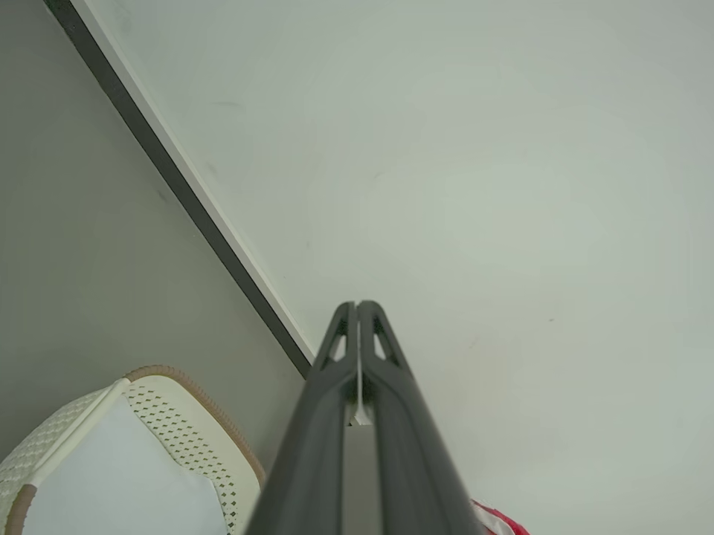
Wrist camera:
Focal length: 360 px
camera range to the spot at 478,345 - 797 mm
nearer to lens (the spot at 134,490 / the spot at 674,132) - The spot at 134,490
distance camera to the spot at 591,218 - 627 mm
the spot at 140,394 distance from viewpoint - 429 mm
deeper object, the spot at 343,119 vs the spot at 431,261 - The spot at 431,261
